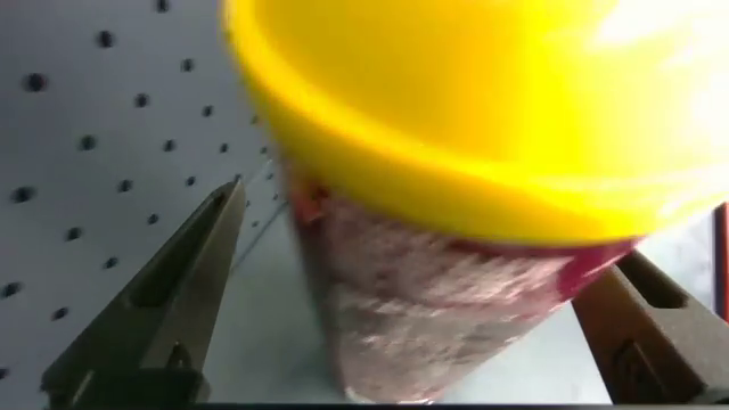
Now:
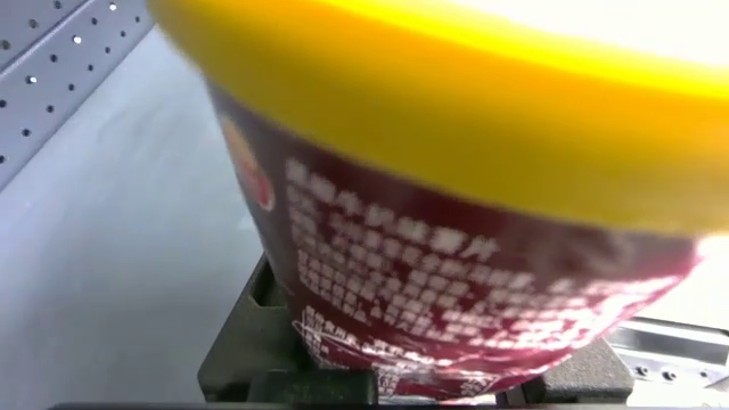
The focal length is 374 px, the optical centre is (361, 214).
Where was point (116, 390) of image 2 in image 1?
out of view
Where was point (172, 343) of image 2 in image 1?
out of view
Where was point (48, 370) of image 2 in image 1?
out of view
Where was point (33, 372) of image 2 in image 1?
out of view
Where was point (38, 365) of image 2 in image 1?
out of view
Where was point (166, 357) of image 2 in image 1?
out of view
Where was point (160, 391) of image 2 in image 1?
out of view
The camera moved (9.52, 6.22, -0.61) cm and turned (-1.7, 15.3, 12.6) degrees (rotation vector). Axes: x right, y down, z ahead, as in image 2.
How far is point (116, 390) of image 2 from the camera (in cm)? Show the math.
Match in image 1: out of view, so can't triangulate
Depth by eye ≈ 17.9 cm
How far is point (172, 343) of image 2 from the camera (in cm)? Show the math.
Match in image 1: out of view, so can't triangulate
Depth by eye ≈ 19.2 cm
